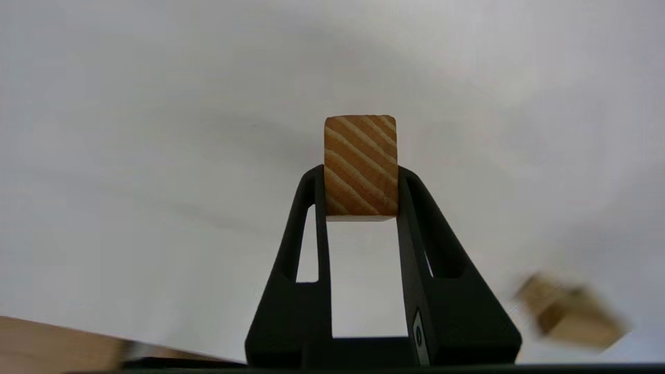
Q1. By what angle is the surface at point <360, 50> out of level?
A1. 0°.

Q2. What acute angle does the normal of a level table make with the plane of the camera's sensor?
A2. 60°.

